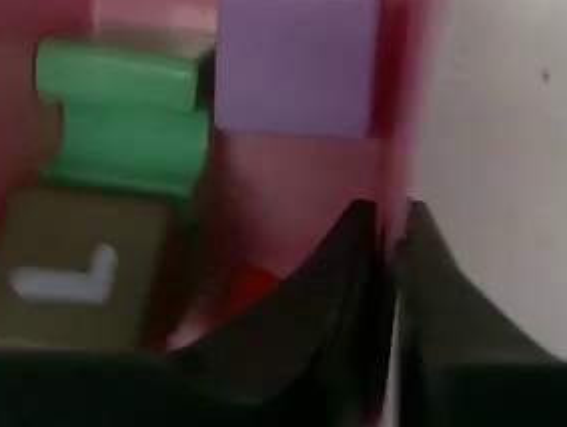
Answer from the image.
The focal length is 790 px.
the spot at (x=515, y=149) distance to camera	7.3 inches.
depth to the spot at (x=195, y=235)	7.2 inches.
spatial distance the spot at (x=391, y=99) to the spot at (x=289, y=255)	1.9 inches.
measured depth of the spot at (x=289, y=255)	7.8 inches.
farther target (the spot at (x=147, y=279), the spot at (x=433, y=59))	The spot at (x=433, y=59).
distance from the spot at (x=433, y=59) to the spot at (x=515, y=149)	1.2 inches.
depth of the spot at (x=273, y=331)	3.5 inches.
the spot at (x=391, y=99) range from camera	7.0 inches.
